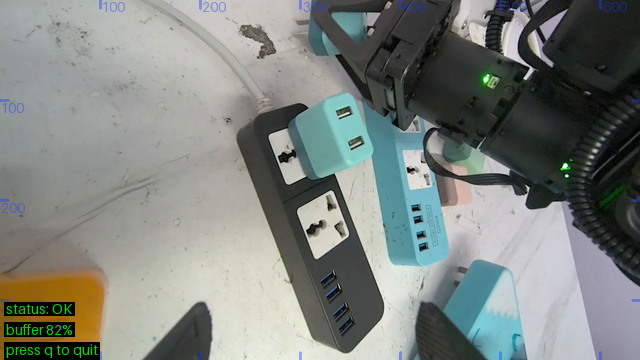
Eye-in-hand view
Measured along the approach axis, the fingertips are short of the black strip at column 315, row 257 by 82 mm.
